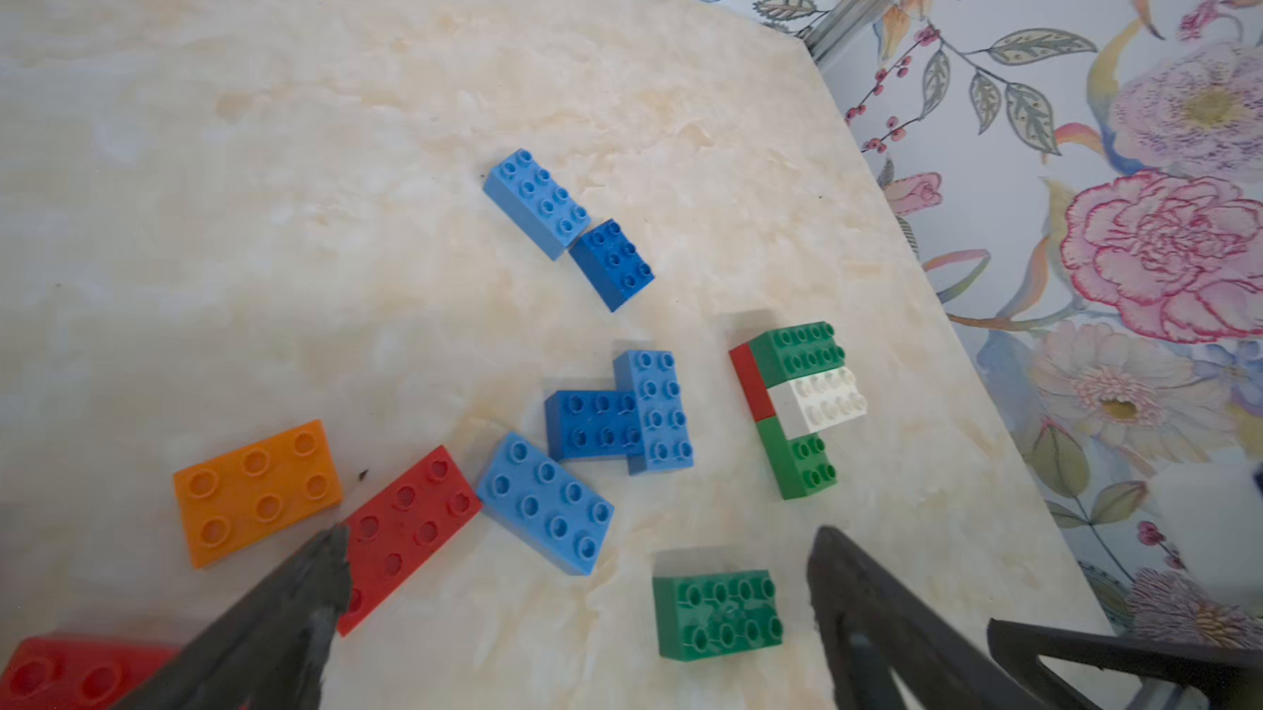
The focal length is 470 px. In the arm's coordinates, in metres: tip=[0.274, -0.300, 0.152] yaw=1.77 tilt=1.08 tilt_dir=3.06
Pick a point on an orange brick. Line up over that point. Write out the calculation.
Orange brick: at (258, 491)
Spot straight below the gripper: (432, 576)
Error right in the image: about -0.070 m
Error up in the image: about 0.023 m
Image right, in the arm's axes = (cos(yaw), sin(yaw)) = (cos(1.77), sin(1.77)) = (-0.198, 0.980)
Image up, in the arm's axes = (-sin(yaw), cos(yaw)) = (-0.980, -0.198)
Move = error right * image right + error up * image up = -0.070 * (-0.198, 0.980) + 0.023 * (-0.980, -0.198) = (-0.009, -0.073) m
Goal = tip + move = (0.274, -0.300) + (-0.009, -0.073) = (0.265, -0.373) m
Distance to move = sqrt((-0.009)^2 + (-0.073)^2) = 0.074 m
Lined up to begin with (within 0.02 m)? 0.074 >= 0.02, so no
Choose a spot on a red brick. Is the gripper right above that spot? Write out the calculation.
Red brick: at (408, 536)
Spot straight below the gripper: (432, 576)
Error right in the image: about -0.016 m
Error up in the image: about 0.012 m
Image right, in the arm's axes = (cos(yaw), sin(yaw)) = (cos(1.77), sin(1.77)) = (-0.198, 0.980)
Image up, in the arm's axes = (-sin(yaw), cos(yaw)) = (-0.980, -0.198)
Move = error right * image right + error up * image up = -0.016 * (-0.198, 0.980) + 0.012 * (-0.980, -0.198) = (-0.009, -0.018) m
Goal = tip + move = (0.274, -0.300) + (-0.009, -0.018) = (0.265, -0.318) m
Distance to move = sqrt((-0.009)^2 + (-0.018)^2) = 0.02012 m
Lined up (within 0.02 m)? 0.02012 >= 0.02, so no
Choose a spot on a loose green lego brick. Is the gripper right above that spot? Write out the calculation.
Loose green lego brick: at (719, 615)
Spot straight below the gripper: (432, 576)
Error right in the image: about 0.133 m
Error up in the image: about -0.015 m
Image right, in the arm's axes = (cos(yaw), sin(yaw)) = (cos(1.77), sin(1.77)) = (-0.198, 0.980)
Image up, in the arm's axes = (-sin(yaw), cos(yaw)) = (-0.980, -0.198)
Move = error right * image right + error up * image up = 0.133 * (-0.198, 0.980) + (-0.015) * (-0.980, -0.198) = (-0.012, 0.133) m
Goal = tip + move = (0.274, -0.300) + (-0.012, 0.133) = (0.262, -0.167) m
Distance to move = sqrt((-0.012)^2 + 0.133^2) = 0.134 m
Lined up (within 0.02 m)? 0.134 >= 0.02, so no
